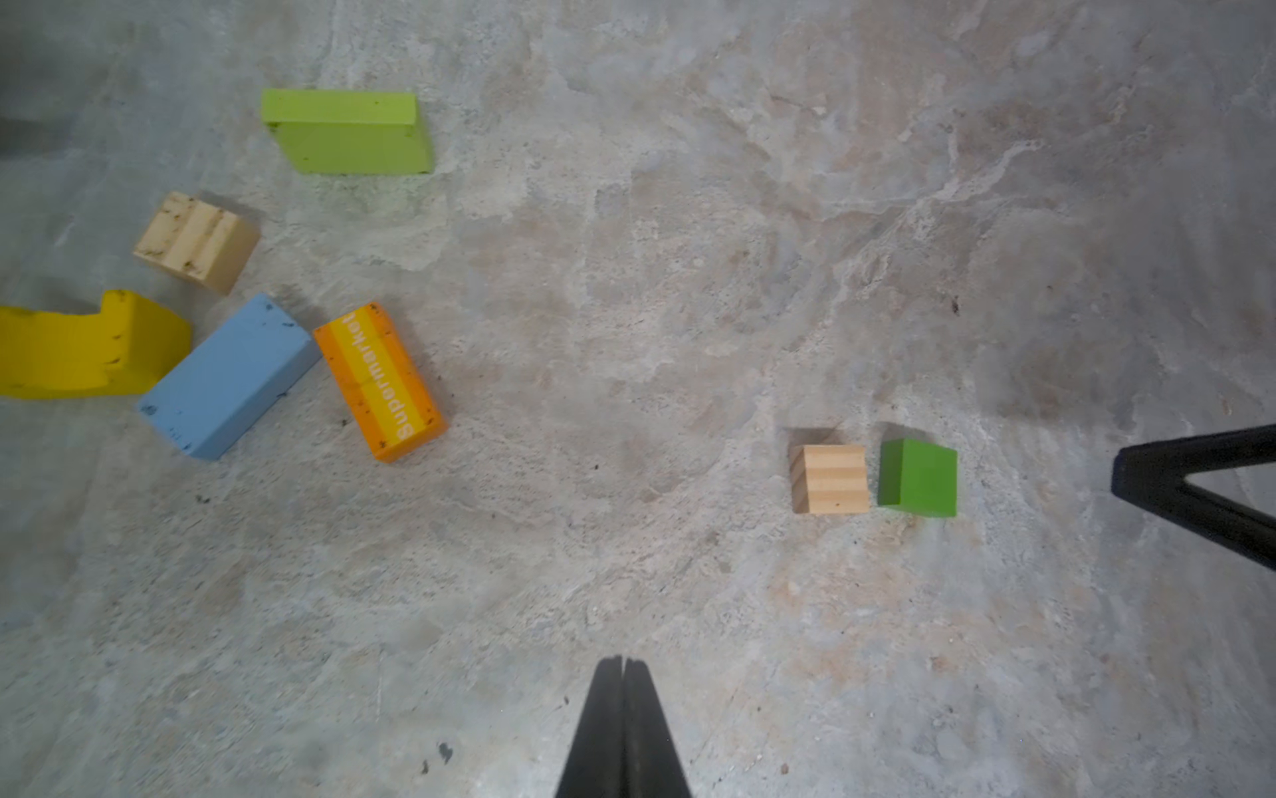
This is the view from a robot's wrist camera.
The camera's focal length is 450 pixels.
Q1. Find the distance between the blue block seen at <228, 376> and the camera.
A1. Its depth is about 177 mm.

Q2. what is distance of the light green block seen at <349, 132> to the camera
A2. Depth: 192 mm.

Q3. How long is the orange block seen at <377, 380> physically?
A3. around 61 mm

